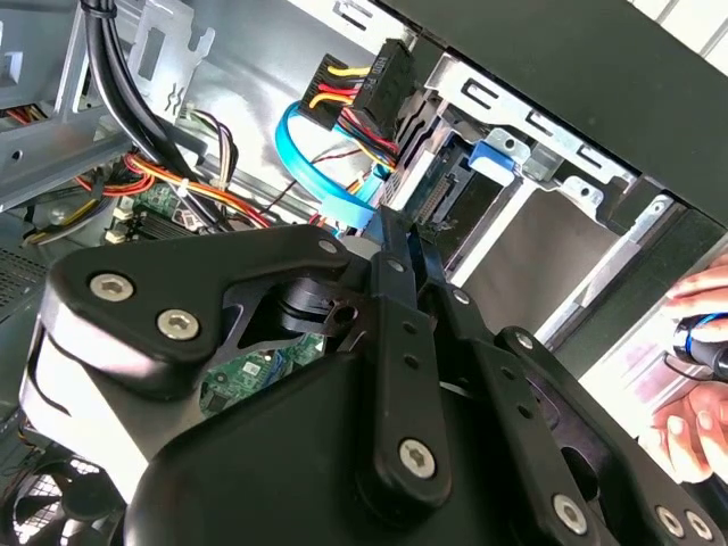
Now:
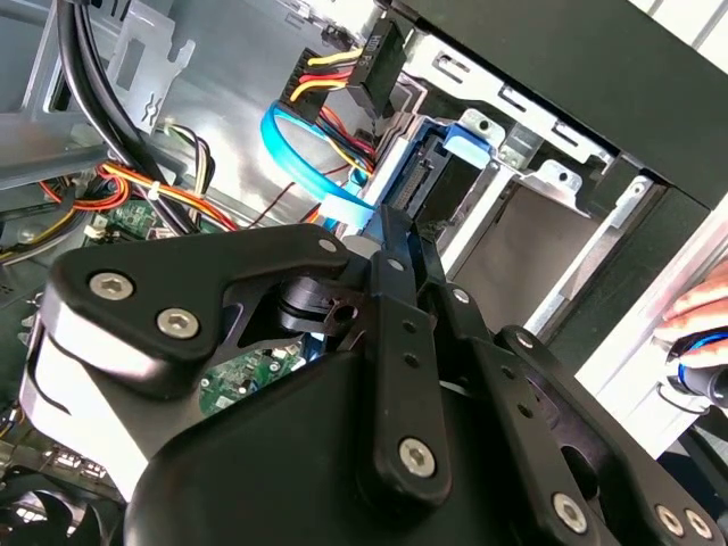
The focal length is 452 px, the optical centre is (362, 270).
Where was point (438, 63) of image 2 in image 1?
[467, 89]
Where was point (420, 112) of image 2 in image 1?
[445, 117]
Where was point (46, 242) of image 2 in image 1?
[77, 223]
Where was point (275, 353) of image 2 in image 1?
hidden
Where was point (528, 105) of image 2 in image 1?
[555, 129]
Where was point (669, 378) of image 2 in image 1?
[676, 348]
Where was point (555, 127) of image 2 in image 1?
[580, 151]
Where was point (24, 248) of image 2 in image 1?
[57, 229]
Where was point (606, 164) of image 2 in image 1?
[629, 184]
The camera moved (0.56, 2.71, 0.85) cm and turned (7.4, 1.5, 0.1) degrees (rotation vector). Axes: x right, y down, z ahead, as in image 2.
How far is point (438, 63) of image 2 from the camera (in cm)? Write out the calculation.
Match in image 1: (467, 89)
Lens distortion: small
Corrected for the turn = (467, 89) rotated by (-7.4, -1.5, -0.1) degrees = (450, 154)
Disparity in y = 154 - 63 = 91 px
Pixels from centre = 154 - 270 = -116 px
Depth = (focal length * move down - pixels from centre * move ahead) / disparity = (452 * 2.71 - (-116) * 0.85) / 91 = (1224.92 - (-98.6)) / 91 = 1323.52 / 91 = 14.5 cm
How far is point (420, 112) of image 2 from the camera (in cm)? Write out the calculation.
Match in image 1: (445, 117)
Lens distortion: small
Corrected for the turn = (445, 117) rotated by (-7.4, -1.5, -0.1) degrees = (430, 180)
Disparity in y = 180 - 112 = 68 px
Pixels from centre = 180 - 270 = -90 px
Depth = (focal length * move down - pixels from centre * move ahead) / disparity = (452 * 2.71 - (-90) * 0.85) / 68 = (1224.92 - (-76.5)) / 68 = 1301.42 / 68 = 19.1 cm
